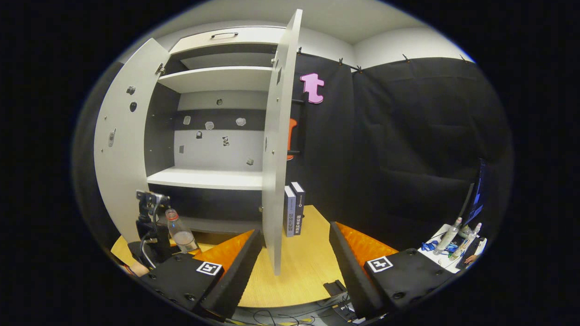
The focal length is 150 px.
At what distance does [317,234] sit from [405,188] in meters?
0.697

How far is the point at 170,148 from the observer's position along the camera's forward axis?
588 mm

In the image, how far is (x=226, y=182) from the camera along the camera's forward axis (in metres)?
0.504

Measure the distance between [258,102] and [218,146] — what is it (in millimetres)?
340

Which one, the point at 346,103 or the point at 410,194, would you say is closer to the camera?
the point at 410,194

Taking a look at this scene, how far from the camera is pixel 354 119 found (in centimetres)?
110.5

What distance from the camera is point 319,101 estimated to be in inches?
39.64

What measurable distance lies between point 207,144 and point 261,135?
0.978ft

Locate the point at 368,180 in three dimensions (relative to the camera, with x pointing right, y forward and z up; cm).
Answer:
(60.4, 102.5, -15.2)

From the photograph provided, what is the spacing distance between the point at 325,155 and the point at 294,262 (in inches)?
32.96

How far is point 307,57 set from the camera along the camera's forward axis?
0.930m

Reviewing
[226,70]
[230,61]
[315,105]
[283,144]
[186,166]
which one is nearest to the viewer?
[283,144]

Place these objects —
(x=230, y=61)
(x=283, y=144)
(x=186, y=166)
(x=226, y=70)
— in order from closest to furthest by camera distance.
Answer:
(x=283, y=144)
(x=226, y=70)
(x=230, y=61)
(x=186, y=166)

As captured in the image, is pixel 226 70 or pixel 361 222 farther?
pixel 361 222

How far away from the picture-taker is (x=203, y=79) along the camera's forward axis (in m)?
0.466

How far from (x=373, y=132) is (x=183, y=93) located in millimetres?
1303

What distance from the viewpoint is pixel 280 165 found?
22.6 cm

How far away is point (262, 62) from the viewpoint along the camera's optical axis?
1.970ft

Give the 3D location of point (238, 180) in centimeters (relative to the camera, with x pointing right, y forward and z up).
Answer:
(-19.6, 53.8, -7.6)

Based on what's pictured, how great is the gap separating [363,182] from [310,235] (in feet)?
2.107

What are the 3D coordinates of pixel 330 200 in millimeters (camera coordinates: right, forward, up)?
(334, 1163, -354)

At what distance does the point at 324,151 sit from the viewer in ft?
3.528

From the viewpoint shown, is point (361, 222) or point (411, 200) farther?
point (361, 222)
